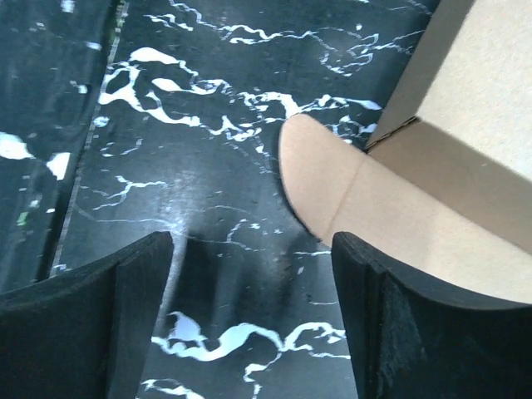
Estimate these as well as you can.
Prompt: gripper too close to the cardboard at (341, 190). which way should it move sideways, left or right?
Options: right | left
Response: left

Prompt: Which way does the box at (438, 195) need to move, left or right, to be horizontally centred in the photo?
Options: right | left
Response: left

